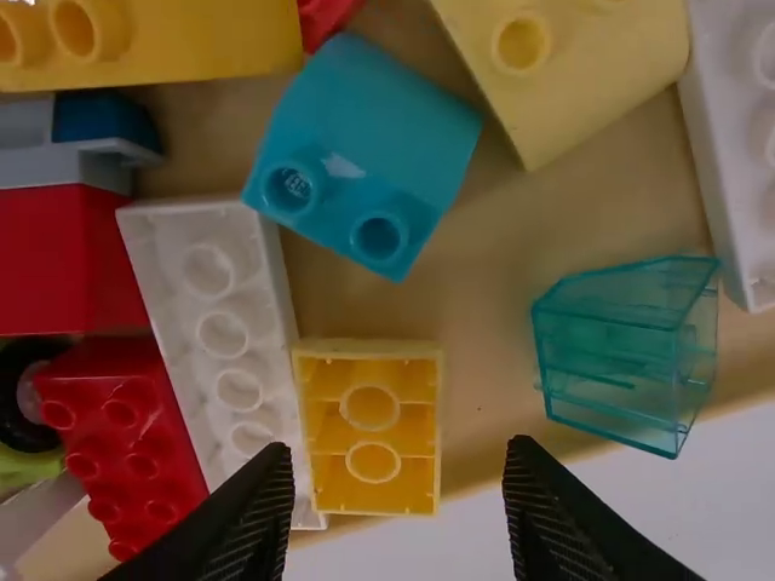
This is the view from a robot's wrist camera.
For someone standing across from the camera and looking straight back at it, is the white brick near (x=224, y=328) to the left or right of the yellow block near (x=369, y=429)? right
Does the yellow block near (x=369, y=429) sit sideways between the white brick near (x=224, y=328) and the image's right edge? yes
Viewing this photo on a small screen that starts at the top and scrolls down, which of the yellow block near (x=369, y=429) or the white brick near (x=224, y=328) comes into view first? the white brick
